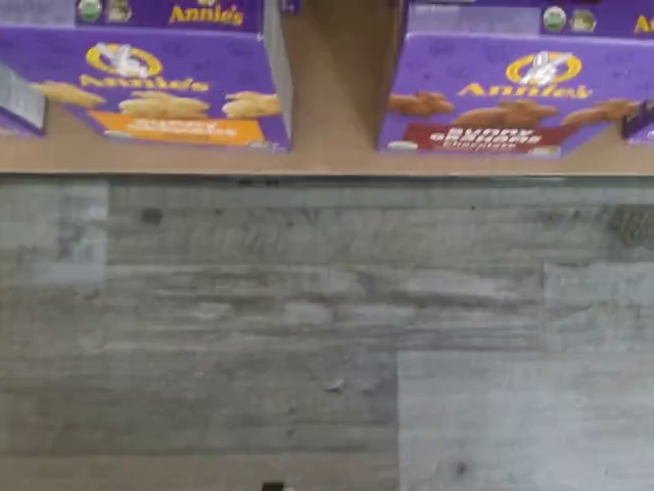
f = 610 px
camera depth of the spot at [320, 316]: 0.523 m
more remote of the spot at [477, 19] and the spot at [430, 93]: the spot at [430, 93]
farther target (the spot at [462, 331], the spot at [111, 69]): the spot at [462, 331]
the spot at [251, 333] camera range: 0.521 m
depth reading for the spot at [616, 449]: 0.516 m
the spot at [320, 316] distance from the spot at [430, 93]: 0.244 m
